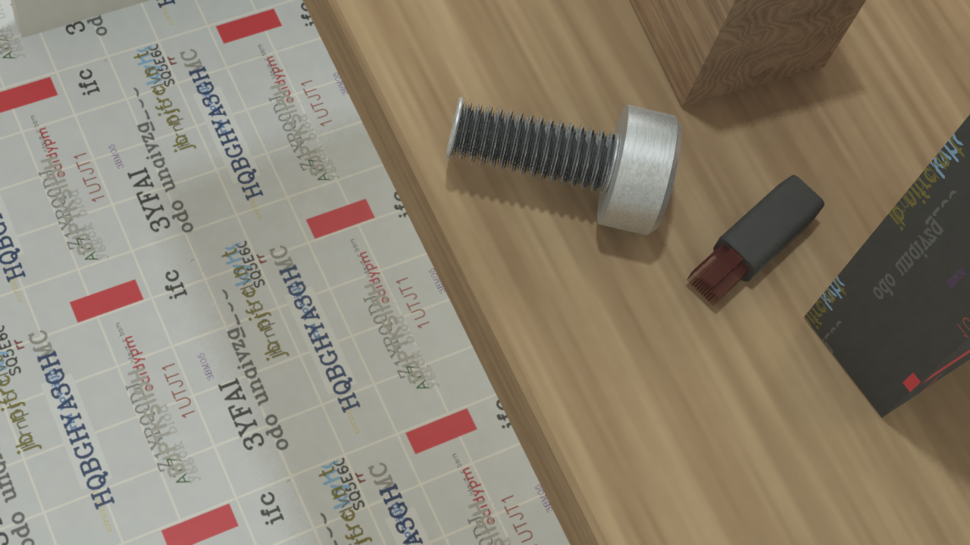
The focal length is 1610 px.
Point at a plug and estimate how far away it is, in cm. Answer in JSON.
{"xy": [756, 238], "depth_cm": 50.3}
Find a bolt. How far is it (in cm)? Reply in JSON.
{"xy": [583, 157], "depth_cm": 49.1}
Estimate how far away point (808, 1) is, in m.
0.50
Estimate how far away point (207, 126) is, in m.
1.44
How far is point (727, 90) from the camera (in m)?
0.54
